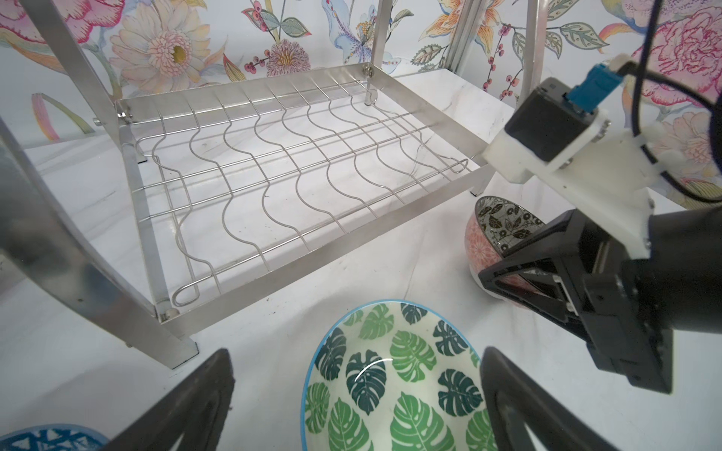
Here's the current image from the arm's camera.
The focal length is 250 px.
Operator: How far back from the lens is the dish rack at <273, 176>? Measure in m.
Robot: about 0.334 meters
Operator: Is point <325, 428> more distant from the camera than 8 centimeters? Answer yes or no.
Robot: yes
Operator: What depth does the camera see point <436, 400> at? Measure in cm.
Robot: about 19.4 centimeters
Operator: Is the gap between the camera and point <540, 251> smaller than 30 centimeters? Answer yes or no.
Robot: yes
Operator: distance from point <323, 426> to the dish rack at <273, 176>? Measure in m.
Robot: about 0.262 meters
